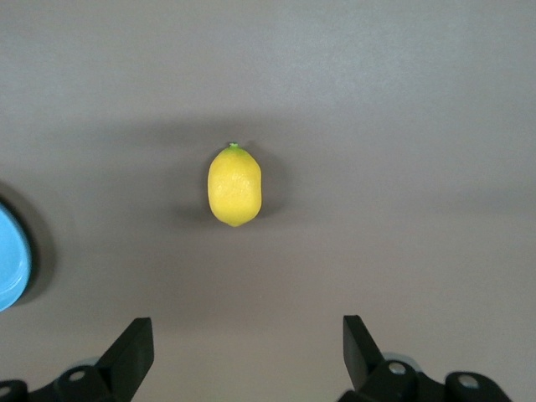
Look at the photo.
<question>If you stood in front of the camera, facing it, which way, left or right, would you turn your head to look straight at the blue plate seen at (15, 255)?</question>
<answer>right</answer>
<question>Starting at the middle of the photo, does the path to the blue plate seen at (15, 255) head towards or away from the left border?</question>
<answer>towards</answer>
